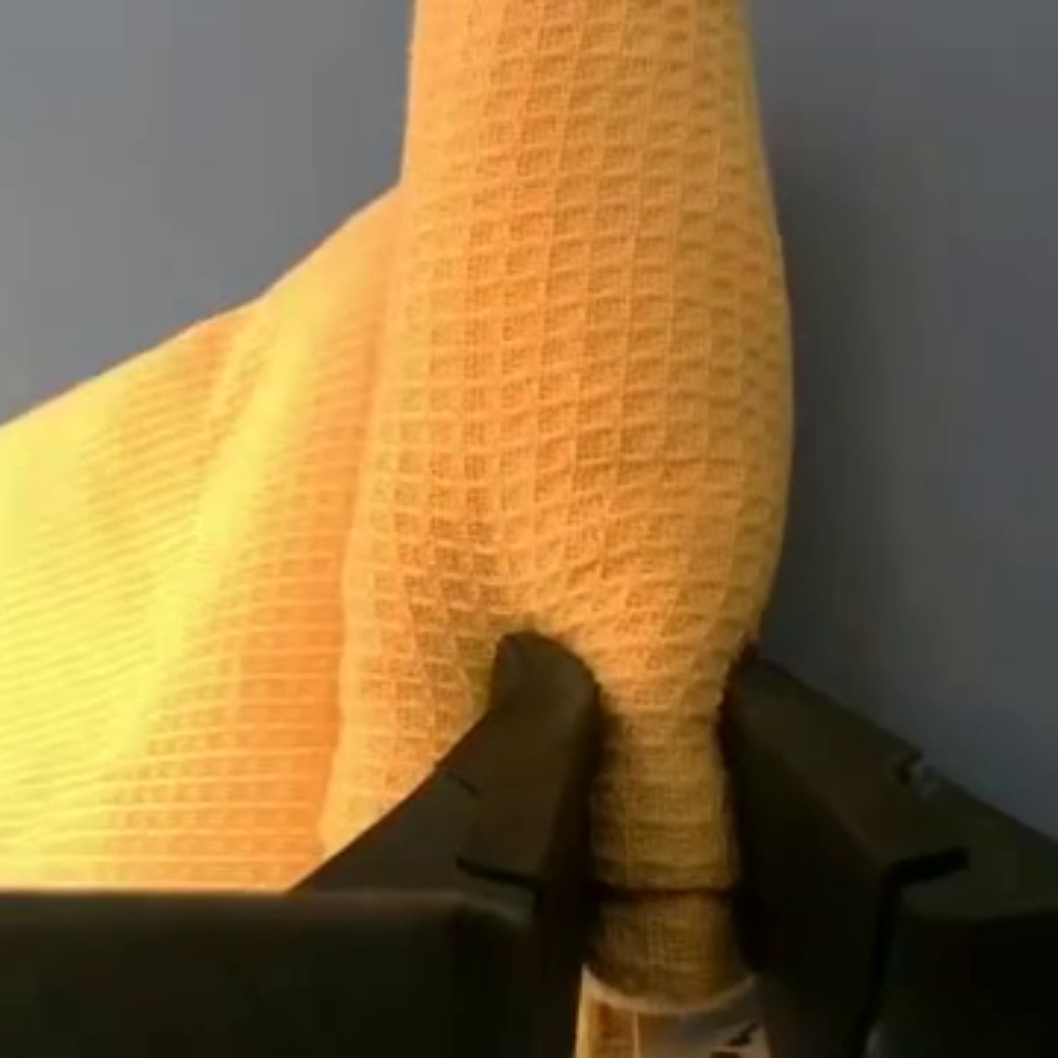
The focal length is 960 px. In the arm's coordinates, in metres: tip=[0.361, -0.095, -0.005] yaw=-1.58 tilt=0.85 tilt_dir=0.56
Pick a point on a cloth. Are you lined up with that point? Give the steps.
Cloth: at (92, 665)
Going straight down, the gripper lands at: (686, 721)
Gap right in the image ≈ -0.114 m
Gap up in the image ≈ 0.019 m
Image right, in the arm's axes = (cos(yaw), sin(yaw)) = (cos(-1.58), sin(-1.58)) = (-0.009, -1.000)
Image up, in the arm's axes = (-sin(yaw), cos(yaw)) = (1.000, -0.009)
Move = gap right × image right + gap up × image up = -0.114 × (-0.009, -1.000) + 0.019 × (1.000, -0.009) = (0.020, 0.114) m
New position = tip + move = (0.361, -0.095) + (0.020, 0.114) = (0.381, 0.019) m
Length of the move = √(0.020² + 0.114²) = 0.116 m
Lined up (within 0.02 m)? 0.116 ≥ 0.02, so no
